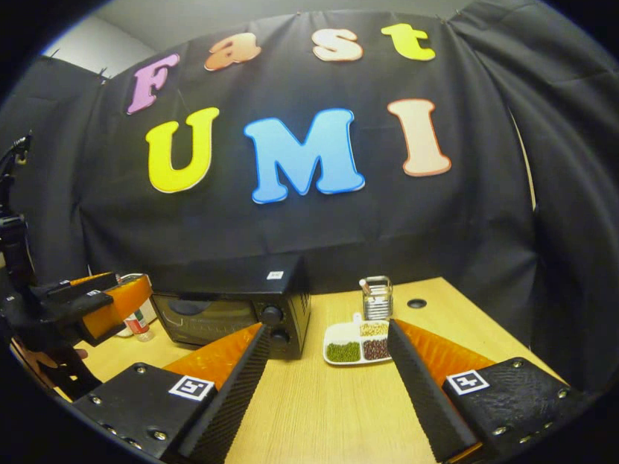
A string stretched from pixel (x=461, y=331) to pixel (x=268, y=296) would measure 43.0 centimetres.
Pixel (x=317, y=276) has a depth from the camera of 77.2 centimetres.
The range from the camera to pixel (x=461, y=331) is 41.1 centimetres.
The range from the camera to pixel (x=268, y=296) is 41.9 centimetres.
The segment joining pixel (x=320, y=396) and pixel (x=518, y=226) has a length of 85.9 centimetres.
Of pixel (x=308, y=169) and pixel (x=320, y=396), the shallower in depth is pixel (x=320, y=396).
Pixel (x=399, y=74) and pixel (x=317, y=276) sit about 88.3 centimetres from each other.
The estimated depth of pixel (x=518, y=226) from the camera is 60.8 centimetres.
